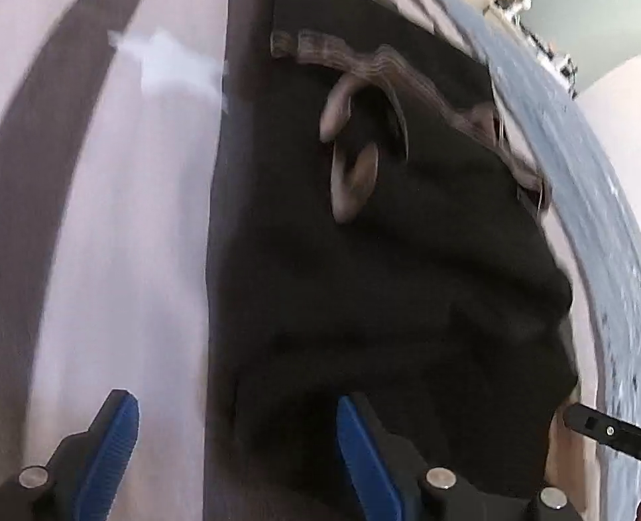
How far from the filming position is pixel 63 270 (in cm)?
13.2

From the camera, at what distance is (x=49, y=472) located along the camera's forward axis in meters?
0.062

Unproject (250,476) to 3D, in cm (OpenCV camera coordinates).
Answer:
(-2.4, 8.3, 14.0)

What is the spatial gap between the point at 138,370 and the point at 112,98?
0.136 m

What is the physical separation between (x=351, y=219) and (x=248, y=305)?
0.060 metres

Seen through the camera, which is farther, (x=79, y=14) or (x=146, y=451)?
(x=79, y=14)

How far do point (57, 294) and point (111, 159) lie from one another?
6.8 cm

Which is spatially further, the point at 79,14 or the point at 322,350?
the point at 79,14

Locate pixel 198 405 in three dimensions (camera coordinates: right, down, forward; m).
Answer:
(-0.045, 0.054, 0.141)

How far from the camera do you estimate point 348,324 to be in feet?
0.521

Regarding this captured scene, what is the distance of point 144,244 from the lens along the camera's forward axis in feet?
0.510

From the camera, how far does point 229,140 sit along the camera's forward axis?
20.5cm

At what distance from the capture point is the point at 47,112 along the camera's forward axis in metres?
0.152

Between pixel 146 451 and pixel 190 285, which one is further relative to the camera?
pixel 190 285

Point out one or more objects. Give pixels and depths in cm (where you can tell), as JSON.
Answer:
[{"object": "grey waistband", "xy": [389, 74]}, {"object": "black garment", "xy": [382, 266], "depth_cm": 18.1}]

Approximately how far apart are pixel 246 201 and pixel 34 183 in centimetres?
9.9

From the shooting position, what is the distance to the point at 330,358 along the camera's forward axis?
0.150 meters

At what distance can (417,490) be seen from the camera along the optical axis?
7.5 centimetres
